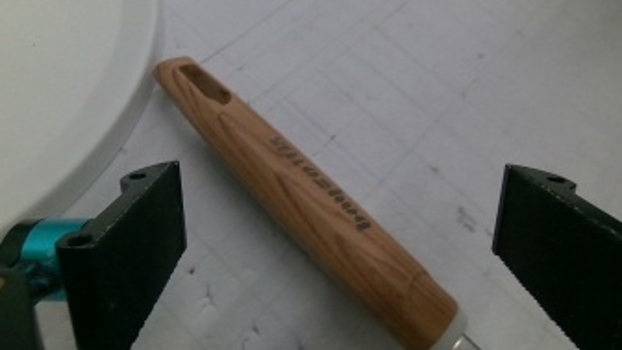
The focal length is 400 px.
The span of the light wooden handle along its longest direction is twelve centimetres.
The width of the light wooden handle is two centimetres.
